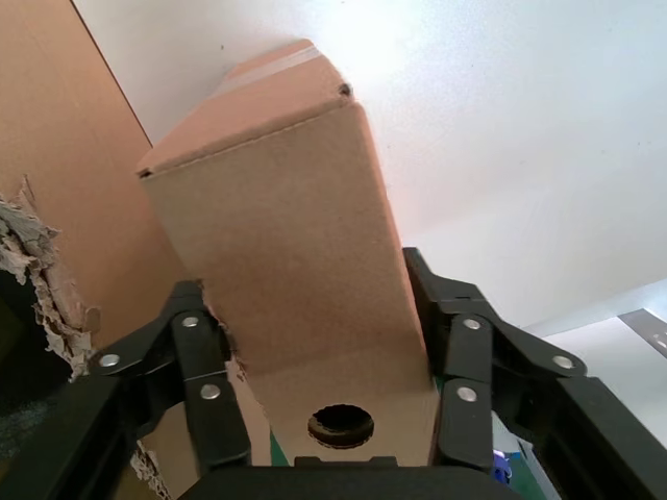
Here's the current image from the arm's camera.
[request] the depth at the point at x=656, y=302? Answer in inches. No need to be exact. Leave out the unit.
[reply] 35
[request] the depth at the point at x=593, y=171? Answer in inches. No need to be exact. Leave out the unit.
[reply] 14
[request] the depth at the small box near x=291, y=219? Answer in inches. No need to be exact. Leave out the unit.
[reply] 4
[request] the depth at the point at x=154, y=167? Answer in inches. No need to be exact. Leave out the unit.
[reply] 4
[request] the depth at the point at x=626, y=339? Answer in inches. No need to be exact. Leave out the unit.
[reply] 33
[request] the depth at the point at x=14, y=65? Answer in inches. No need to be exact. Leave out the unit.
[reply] 7
